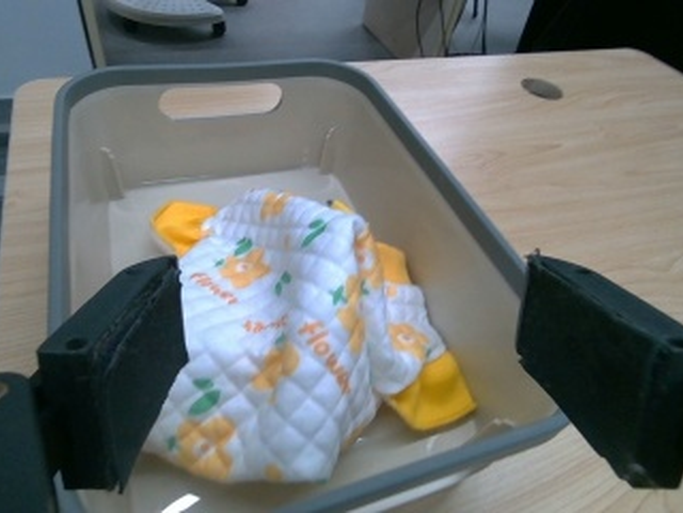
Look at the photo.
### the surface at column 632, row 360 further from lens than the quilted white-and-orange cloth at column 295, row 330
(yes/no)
No

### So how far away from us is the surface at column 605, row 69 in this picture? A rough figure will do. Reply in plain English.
The camera is 25 in from the surface at column 605, row 69.

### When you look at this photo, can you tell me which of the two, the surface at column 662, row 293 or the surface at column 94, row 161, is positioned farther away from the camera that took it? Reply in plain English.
The surface at column 662, row 293 is the more distant one.

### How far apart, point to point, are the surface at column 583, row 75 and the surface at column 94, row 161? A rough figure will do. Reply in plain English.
Estimated: 23 in.

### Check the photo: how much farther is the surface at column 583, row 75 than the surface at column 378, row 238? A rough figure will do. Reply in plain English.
Looks like 11 in.

